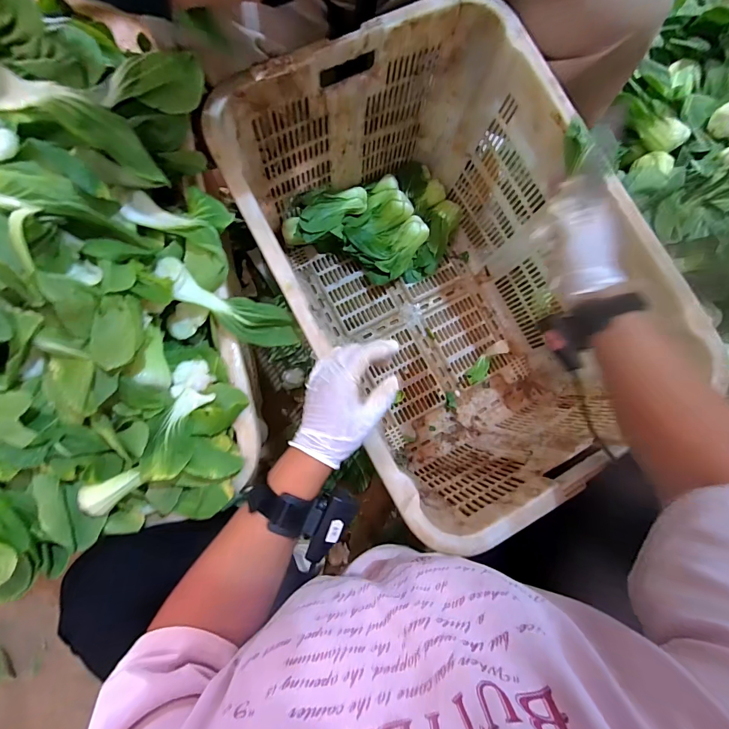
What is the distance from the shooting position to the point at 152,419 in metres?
0.40

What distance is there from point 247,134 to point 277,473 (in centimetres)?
49.7

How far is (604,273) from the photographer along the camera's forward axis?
40.5cm

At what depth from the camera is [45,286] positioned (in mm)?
339

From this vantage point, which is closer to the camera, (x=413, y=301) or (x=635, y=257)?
(x=635, y=257)

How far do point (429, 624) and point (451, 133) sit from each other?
795 millimetres

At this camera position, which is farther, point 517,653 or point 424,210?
point 424,210

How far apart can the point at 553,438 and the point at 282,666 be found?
511 mm

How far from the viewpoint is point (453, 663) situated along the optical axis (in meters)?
0.21

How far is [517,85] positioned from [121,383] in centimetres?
67.4

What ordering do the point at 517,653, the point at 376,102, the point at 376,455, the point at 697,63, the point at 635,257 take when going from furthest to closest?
the point at 697,63, the point at 376,102, the point at 635,257, the point at 376,455, the point at 517,653

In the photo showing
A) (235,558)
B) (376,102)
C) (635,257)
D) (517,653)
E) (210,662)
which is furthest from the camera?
(376,102)

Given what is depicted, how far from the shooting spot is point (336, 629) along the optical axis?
0.859ft

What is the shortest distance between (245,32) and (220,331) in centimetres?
34.5

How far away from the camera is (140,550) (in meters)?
0.38

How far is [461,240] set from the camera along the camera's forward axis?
0.85 m

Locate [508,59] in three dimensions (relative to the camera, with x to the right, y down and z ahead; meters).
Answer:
(0.210, -0.448, 0.548)

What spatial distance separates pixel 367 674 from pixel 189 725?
11.6cm

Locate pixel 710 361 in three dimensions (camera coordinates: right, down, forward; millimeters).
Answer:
(441, -5, 483)

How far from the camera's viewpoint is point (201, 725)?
0.23 meters

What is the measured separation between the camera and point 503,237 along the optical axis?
75.5 cm

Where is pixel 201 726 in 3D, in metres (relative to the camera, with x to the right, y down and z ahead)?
(-0.099, 0.221, 0.225)

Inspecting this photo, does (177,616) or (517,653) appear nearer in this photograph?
(517,653)
